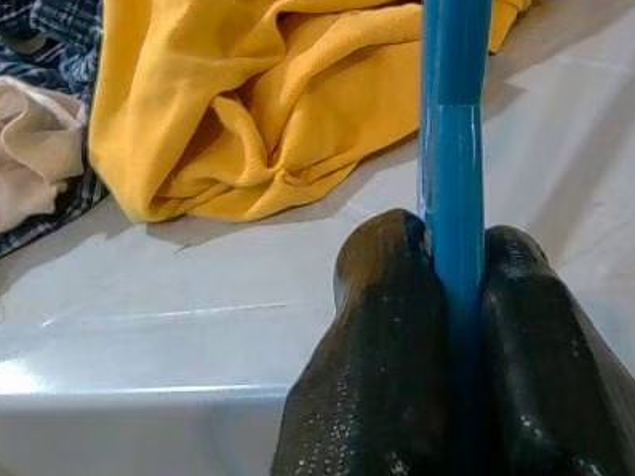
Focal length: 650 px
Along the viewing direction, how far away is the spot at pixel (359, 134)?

23.3 centimeters

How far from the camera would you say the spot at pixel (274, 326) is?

18.8 centimeters

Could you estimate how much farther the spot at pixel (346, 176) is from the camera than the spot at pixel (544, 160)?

3.2 centimeters

